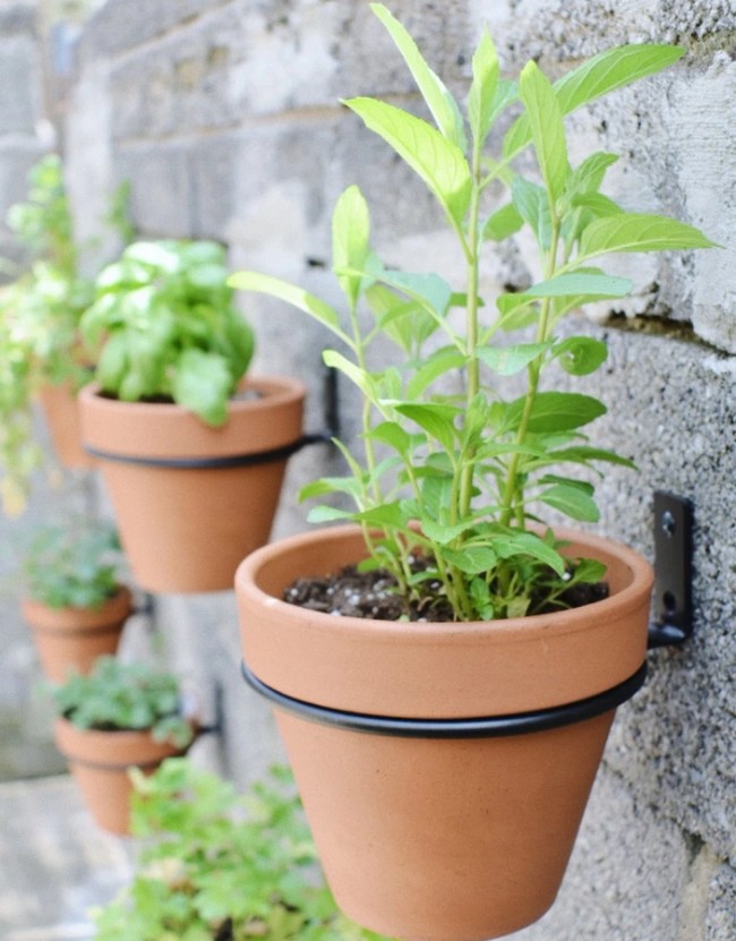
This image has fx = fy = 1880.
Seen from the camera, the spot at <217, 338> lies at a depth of 119.9 cm.
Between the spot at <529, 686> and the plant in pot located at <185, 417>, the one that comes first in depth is the spot at <529, 686>.
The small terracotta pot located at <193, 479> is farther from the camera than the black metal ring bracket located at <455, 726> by 41.4 cm.
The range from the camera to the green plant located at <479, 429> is 75.3 cm.
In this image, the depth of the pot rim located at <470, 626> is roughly 72.9 cm.
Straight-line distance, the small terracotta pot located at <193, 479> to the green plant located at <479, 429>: 42.3 cm.
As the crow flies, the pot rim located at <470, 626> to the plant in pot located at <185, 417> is 43.7 cm.
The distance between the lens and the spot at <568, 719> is 74.2 cm.
